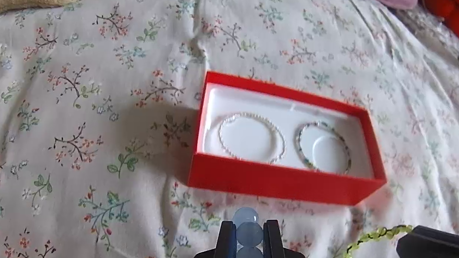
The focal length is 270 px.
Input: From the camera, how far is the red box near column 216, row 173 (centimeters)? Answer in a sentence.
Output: In this image, the depth of the red box near column 216, row 173 is roughly 22.0 cm.
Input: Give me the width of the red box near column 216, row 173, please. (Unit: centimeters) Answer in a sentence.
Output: The physical width of the red box near column 216, row 173 comes out to 10.9 cm.
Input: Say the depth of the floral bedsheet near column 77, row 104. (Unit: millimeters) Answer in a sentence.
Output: The floral bedsheet near column 77, row 104 sits 247 mm from the camera.
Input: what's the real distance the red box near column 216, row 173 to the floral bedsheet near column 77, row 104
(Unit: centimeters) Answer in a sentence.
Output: The segment joining the red box near column 216, row 173 and the floral bedsheet near column 77, row 104 has a length of 17.6 cm.
